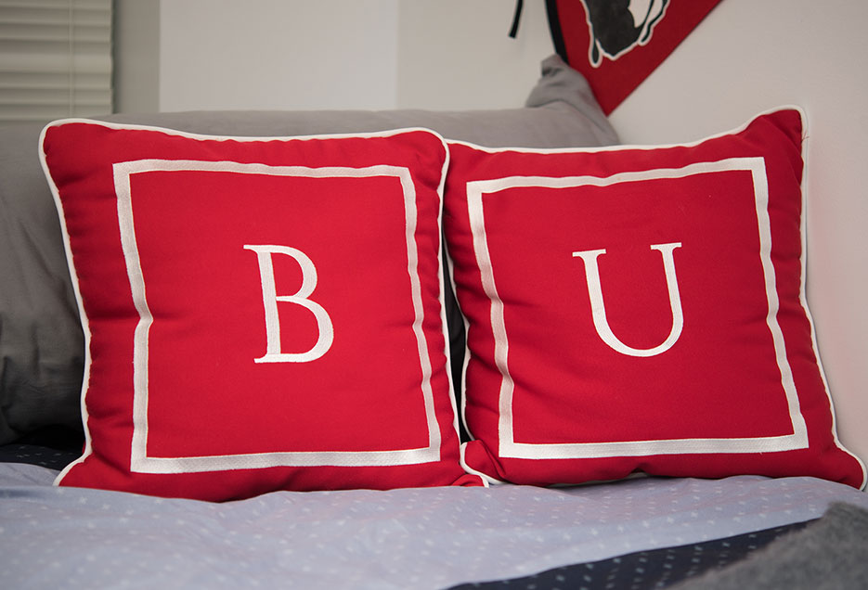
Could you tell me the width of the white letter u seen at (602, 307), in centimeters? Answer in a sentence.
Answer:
For the white letter u seen at (602, 307), the width is 12.6 cm.
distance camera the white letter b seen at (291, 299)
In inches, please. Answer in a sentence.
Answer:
The camera sees the white letter b seen at (291, 299) at a depth of 42.3 in.
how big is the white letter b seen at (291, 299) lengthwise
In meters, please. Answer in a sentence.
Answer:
Measured end to end, the white letter b seen at (291, 299) is approximately 0.118 m.
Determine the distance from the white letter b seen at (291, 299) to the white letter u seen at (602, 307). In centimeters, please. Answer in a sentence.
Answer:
Taking depth into account, the white letter b seen at (291, 299) and the white letter u seen at (602, 307) are 31.8 cm apart.
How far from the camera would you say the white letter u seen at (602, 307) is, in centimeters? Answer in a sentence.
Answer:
The range from the camera to the white letter u seen at (602, 307) is 112.0 cm.
